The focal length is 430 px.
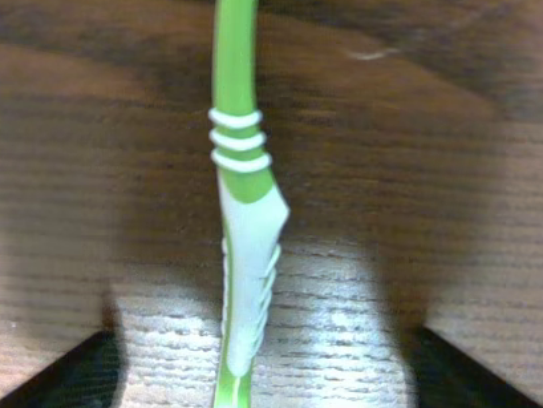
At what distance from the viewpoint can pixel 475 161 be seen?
0.082m

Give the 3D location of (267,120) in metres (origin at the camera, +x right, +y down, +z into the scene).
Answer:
(-0.001, -0.015, 0.077)

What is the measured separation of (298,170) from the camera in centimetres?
8.1

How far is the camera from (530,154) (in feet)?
0.268

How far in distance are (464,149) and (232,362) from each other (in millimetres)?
60

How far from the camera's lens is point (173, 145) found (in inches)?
3.09

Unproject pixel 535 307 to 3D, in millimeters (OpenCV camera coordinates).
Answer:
(57, 22, 95)

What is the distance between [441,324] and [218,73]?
0.071 metres

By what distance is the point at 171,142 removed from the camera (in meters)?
0.078

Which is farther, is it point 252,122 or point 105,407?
point 105,407

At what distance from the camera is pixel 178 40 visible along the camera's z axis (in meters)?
0.071

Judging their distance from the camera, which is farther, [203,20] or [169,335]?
[169,335]

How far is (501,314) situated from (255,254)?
5.9 cm

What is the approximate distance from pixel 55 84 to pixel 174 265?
0.041 m

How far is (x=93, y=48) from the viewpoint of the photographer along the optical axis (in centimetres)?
7.1

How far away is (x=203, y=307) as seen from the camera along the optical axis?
93 mm

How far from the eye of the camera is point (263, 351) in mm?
97

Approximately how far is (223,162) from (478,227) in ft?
0.173

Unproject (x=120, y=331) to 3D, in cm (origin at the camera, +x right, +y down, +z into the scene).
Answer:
(-3.4, 2.8, 9.4)

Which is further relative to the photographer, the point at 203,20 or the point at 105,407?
the point at 105,407

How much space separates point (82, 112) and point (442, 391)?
3.23 inches
